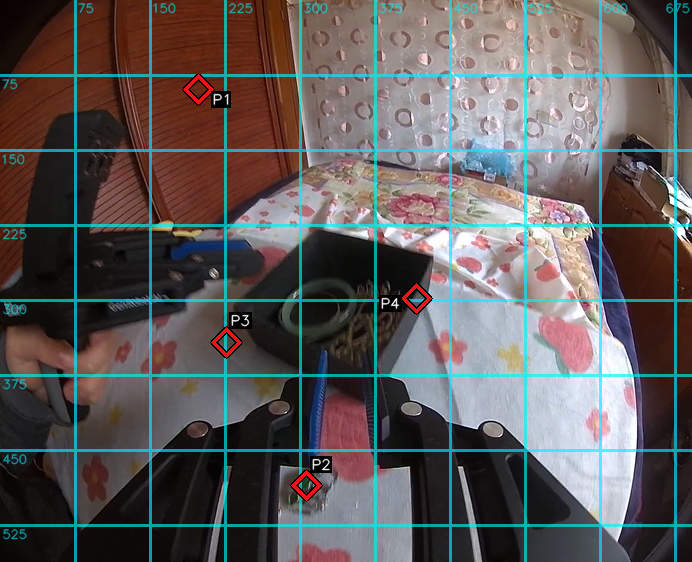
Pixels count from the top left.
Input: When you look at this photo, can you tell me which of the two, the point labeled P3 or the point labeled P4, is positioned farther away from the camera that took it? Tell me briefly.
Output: The point labeled P3, it's more distant.
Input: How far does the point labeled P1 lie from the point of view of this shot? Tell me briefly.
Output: The depth is 26.0 inches.
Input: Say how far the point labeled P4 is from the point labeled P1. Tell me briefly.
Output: About 42.2 inches, straight-line.
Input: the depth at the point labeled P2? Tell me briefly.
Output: The point labeled P2 sits about 5.8 inches away.
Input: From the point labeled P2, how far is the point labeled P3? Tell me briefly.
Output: Estimated: 6.3 inches.
